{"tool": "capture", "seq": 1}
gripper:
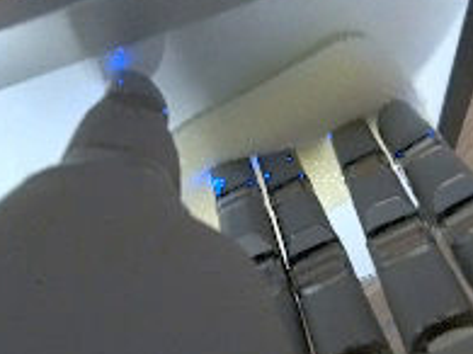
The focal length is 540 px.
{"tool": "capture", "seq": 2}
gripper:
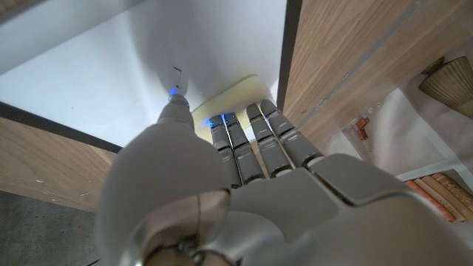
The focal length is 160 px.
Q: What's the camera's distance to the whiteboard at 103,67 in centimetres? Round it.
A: 11 centimeters
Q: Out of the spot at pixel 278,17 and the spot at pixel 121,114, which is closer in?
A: The spot at pixel 278,17
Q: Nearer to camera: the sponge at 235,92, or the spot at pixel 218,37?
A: The spot at pixel 218,37
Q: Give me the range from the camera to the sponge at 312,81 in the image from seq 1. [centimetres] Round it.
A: 14 centimeters
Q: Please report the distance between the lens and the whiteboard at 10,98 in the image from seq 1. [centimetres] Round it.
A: 14 centimeters
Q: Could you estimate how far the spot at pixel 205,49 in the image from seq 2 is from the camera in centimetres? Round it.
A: 13 centimeters
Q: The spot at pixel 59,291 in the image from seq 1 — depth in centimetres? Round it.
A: 5 centimeters
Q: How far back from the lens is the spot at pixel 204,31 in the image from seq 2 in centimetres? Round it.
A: 11 centimeters
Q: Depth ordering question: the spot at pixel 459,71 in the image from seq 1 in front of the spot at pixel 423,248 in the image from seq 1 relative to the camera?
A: No
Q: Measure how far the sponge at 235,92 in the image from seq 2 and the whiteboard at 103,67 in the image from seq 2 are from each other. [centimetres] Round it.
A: 10 centimeters
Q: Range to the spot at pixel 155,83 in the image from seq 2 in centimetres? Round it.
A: 13 centimeters
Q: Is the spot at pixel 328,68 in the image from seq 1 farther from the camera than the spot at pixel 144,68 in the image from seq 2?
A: Yes
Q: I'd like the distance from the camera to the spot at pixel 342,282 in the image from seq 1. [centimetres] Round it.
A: 11 centimeters
